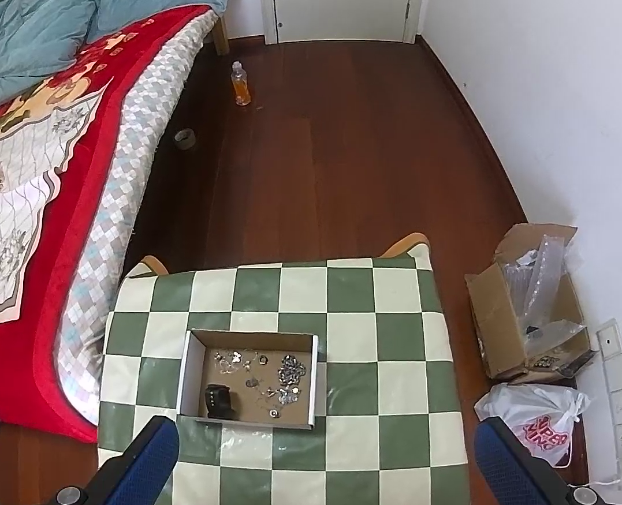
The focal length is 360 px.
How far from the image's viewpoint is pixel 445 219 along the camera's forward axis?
1.198 metres

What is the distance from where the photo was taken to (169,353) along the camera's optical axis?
52.1cm

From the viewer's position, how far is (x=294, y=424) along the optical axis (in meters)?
0.413

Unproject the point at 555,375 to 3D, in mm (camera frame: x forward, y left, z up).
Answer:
(700, -616, -281)

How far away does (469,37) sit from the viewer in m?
1.325

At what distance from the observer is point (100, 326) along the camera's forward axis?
574mm

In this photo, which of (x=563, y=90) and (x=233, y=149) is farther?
(x=233, y=149)

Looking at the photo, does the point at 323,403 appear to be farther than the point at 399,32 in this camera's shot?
No

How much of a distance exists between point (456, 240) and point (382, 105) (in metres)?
0.796

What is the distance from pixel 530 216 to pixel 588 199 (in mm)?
316

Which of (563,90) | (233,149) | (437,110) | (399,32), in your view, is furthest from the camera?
(399,32)

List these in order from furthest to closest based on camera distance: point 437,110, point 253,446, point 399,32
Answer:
1. point 399,32
2. point 437,110
3. point 253,446

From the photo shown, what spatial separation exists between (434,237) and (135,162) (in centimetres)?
93.3

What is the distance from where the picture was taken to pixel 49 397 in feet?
1.537

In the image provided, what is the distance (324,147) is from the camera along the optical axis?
1.401 meters

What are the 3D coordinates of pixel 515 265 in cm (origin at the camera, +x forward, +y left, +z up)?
(91.7, -59.1, -1.7)

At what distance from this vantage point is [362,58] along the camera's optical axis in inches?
73.07

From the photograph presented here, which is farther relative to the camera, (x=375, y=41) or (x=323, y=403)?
(x=375, y=41)

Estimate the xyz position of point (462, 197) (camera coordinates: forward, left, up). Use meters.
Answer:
(1.253, -0.562, 0.226)

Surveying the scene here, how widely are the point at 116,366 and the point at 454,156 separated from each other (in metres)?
1.393

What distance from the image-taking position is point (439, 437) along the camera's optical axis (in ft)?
1.430

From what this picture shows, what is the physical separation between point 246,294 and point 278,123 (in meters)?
1.130

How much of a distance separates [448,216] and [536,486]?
123.4cm
